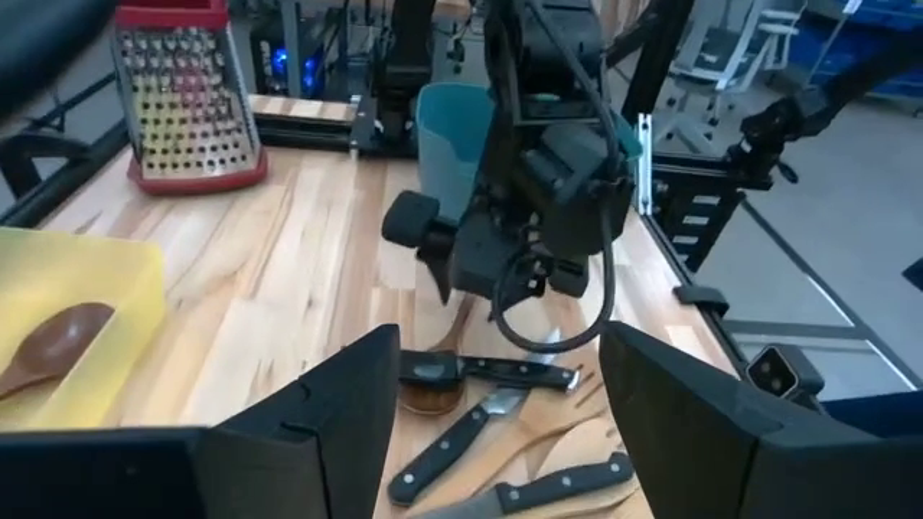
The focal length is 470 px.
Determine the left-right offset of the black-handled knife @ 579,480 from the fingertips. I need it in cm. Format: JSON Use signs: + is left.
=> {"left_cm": -7.2}
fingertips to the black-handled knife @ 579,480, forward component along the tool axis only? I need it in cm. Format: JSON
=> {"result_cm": 16.6}
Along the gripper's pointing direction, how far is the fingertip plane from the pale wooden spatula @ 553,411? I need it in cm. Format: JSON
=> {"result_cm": 23.3}
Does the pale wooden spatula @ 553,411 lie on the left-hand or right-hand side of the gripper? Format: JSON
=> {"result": "right"}
